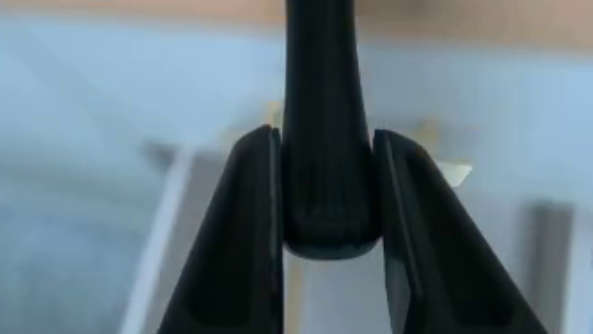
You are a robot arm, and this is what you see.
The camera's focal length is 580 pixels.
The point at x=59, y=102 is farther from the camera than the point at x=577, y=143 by 89 mm.
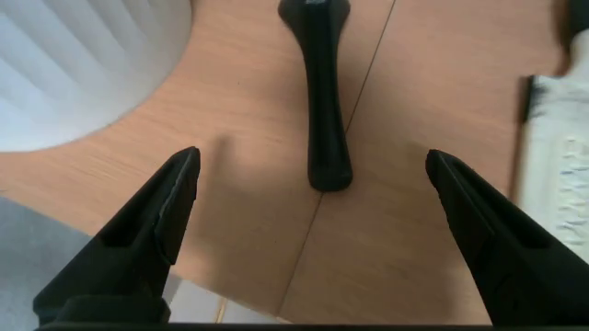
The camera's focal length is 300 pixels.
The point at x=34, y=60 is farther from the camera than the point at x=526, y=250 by 54 mm.
